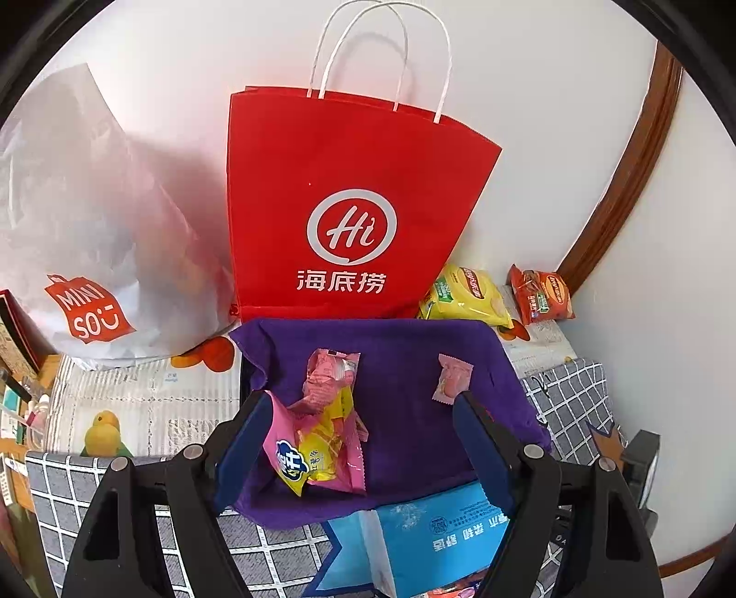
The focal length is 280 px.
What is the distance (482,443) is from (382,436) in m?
0.214

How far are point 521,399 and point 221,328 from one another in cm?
38.5

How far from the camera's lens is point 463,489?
20.4cm

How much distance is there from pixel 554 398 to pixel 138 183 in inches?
22.77

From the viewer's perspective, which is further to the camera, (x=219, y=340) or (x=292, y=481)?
(x=219, y=340)

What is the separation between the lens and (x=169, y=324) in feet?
0.781

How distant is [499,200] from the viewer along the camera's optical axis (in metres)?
0.391

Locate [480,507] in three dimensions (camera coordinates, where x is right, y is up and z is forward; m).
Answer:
(0.102, -0.162, 0.191)

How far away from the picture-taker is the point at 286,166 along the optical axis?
0.189 metres

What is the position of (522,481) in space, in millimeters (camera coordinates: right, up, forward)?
(45, -46, 61)

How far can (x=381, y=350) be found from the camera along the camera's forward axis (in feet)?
1.151

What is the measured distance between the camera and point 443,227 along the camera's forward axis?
26.4 cm

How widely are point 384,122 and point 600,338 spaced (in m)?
0.657

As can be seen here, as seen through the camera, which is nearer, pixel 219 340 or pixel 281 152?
pixel 281 152

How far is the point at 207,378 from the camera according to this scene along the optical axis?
0.911 ft

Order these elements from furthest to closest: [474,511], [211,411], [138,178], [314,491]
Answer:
[211,411], [314,491], [474,511], [138,178]

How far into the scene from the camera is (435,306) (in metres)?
0.386
